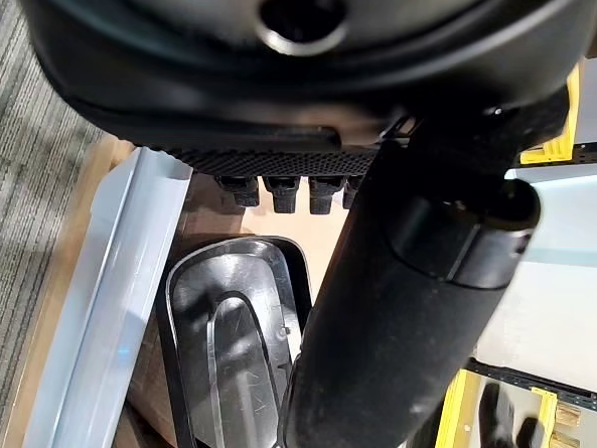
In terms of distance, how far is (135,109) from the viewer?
0.056 m

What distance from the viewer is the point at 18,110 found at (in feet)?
1.769

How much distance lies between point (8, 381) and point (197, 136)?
0.736m

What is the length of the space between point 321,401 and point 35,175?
0.693m

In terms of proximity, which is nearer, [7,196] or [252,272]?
[252,272]

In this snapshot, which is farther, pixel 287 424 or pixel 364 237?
pixel 287 424

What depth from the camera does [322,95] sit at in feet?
0.169

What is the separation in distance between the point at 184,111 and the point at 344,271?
44mm

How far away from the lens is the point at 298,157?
80mm

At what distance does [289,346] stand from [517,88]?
0.302m

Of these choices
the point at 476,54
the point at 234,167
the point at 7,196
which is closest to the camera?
the point at 476,54

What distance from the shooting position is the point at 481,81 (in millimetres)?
48

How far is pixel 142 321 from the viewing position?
0.543 ft

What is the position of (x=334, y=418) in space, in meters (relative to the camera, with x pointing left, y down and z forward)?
(-0.009, 0.048, 0.072)

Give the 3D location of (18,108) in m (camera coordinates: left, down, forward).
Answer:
(0.488, -0.201, 0.539)

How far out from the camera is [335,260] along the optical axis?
0.224ft

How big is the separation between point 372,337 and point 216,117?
0.174 ft

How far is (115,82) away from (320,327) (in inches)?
2.48

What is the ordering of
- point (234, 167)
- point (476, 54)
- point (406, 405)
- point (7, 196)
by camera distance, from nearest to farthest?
point (476, 54), point (406, 405), point (234, 167), point (7, 196)

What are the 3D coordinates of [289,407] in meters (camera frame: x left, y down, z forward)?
(0.003, 0.052, 0.083)

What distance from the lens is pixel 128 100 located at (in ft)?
0.179

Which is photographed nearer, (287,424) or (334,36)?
(334,36)

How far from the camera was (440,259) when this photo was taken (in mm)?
54
